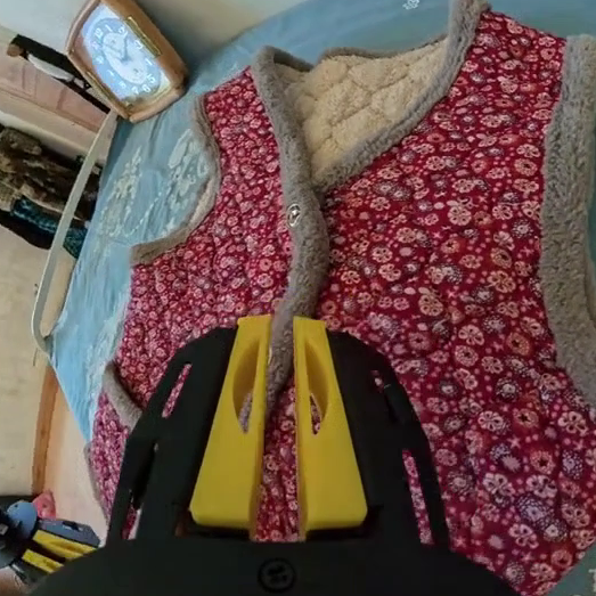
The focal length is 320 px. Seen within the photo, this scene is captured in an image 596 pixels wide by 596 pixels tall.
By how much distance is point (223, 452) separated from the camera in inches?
2.62

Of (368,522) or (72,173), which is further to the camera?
(72,173)

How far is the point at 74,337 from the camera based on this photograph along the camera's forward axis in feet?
2.052

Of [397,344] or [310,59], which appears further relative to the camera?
[310,59]

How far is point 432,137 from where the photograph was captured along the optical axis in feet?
0.634

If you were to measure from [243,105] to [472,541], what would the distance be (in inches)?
15.41

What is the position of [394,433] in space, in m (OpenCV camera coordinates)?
(0.024, 0.033, 0.073)

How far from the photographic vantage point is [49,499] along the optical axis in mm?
1833

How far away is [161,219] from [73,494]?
2450mm

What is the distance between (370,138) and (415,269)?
0.105m

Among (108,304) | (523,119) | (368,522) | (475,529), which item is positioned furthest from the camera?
(108,304)

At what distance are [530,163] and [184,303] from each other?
1.027ft

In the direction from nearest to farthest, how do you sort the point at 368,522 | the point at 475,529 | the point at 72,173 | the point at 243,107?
the point at 368,522 < the point at 475,529 < the point at 243,107 < the point at 72,173

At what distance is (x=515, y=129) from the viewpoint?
0.157 metres

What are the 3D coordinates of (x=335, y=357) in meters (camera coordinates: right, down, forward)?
(0.012, 0.018, 0.097)

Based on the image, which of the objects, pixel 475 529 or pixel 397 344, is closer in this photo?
pixel 475 529

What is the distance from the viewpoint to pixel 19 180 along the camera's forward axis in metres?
1.187

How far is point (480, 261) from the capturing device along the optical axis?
0.156 metres

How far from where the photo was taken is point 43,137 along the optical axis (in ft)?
3.947

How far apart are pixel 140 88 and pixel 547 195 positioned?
0.809 m

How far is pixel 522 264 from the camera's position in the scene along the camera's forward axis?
0.476ft

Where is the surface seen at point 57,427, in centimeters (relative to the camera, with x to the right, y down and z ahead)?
(-200.0, 104.3, 206.2)

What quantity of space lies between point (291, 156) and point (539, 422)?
0.251 m
